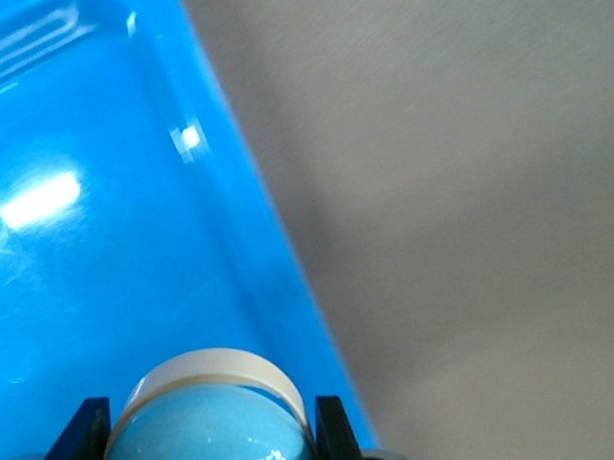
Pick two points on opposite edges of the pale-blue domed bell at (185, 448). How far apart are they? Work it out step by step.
Physical span ≈ 5.2 cm
Edges: (106, 448), (314, 448)
Span in pixels = 314 - 106 = 208 px
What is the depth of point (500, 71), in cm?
19.2
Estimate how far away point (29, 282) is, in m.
0.219
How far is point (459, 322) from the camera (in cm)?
21.3
